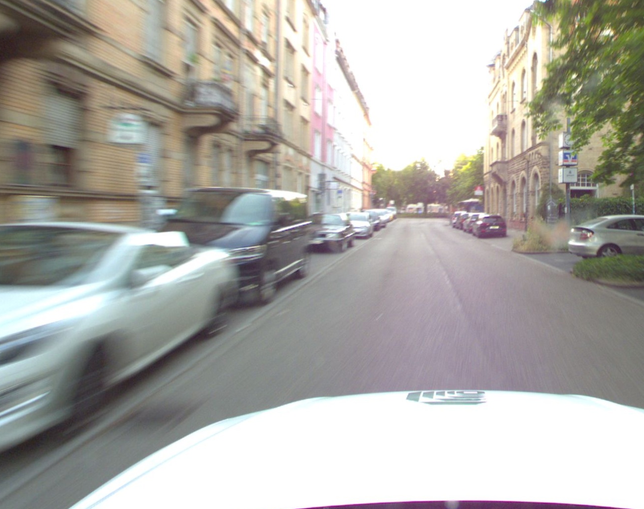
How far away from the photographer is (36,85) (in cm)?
1054

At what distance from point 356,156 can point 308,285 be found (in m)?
51.0

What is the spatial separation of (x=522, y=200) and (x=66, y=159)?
27962 mm

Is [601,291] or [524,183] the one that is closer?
[601,291]

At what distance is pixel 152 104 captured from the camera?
1447 centimetres

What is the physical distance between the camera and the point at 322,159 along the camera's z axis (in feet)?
128

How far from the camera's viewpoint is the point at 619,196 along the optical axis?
73.0ft

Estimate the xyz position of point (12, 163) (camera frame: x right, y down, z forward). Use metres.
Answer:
(-5.30, -1.68, 10.11)

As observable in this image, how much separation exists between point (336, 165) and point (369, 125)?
3507 cm

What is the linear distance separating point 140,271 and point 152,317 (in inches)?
16.9

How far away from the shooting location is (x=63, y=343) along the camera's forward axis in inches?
145

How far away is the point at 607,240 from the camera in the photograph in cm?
1199

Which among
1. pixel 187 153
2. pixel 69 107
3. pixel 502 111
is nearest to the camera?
pixel 69 107

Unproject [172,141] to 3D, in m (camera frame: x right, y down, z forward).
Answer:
(-4.25, -3.42, 15.71)

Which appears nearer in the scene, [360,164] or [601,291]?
[601,291]

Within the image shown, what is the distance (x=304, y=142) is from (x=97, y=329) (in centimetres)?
2974

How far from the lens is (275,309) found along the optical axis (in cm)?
808

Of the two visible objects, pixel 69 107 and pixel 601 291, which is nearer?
pixel 601 291

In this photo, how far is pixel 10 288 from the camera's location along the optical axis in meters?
4.01

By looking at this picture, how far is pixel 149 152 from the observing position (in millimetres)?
14967

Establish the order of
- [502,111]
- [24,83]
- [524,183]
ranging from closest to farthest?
1. [24,83]
2. [524,183]
3. [502,111]

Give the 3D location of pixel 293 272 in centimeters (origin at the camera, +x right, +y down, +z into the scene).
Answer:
(-49, 33, 1074)

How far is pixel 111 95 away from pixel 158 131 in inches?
100
